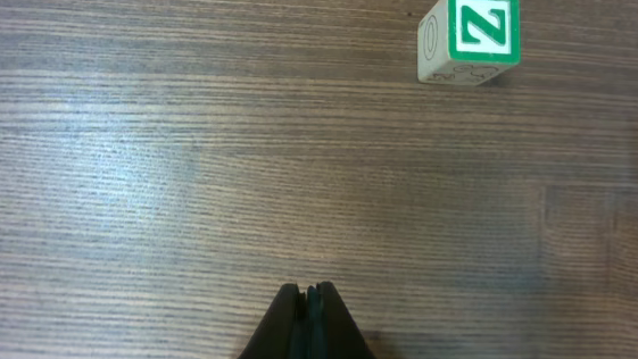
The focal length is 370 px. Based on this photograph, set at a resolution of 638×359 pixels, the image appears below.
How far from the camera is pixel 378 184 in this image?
0.168 m

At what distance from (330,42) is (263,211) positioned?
83 mm

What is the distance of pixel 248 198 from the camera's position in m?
0.160

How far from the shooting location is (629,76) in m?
0.186

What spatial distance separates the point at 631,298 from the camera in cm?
18.0

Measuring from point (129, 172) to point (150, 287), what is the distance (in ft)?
0.164

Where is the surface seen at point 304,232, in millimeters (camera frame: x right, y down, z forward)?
(-7, 23, 163)

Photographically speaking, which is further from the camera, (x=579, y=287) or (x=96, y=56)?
(x=579, y=287)

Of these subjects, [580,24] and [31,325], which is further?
[580,24]

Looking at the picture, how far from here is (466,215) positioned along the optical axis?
17.2cm

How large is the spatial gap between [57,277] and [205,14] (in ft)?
0.423

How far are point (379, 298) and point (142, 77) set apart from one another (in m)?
0.142

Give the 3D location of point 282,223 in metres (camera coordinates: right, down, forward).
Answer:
(-0.016, 0.019, 0.162)

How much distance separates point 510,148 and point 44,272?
0.697 feet

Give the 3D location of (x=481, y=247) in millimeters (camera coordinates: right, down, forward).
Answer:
(75, 31, 172)

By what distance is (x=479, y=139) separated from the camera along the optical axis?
0.175 m

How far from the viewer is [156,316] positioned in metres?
0.153

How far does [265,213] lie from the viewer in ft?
0.528

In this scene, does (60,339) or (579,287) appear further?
(579,287)

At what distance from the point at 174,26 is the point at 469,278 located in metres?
0.175

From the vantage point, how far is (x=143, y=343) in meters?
0.152
